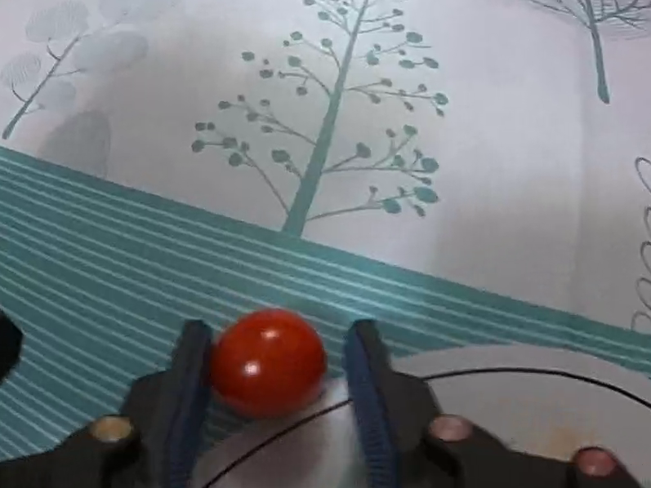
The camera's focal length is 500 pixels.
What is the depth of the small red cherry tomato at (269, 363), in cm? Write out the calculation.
Physical size ≈ 2.6 cm
Edge pixels: (269, 308), (269, 419)
Size in pixels = 419 - 308 = 111 px
Distance = focal length × physical size / size in pixels = 500 × 2.6 / 111 = 11.7 cm
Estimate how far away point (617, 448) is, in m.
0.101
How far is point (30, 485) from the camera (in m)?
0.066
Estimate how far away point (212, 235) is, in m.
0.149
